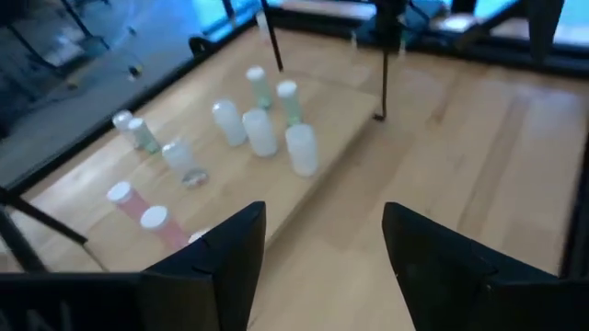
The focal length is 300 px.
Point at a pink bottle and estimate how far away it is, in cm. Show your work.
Position in the image: (123, 196)
Edge pixels: (121, 210), (135, 192)
Size in the image = sqrt((135 - 121)^2 + (210 - 192)^2) = 23 px
Real size ≈ 2.5 cm
Depth = focal length * real size / size in the image = 300 * 2.5 / 23 = 32.6 cm
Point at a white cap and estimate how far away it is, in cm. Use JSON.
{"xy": [154, 219], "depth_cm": 29.0}
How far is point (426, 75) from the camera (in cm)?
52.9
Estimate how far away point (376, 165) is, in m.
0.417
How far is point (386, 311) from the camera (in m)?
0.297
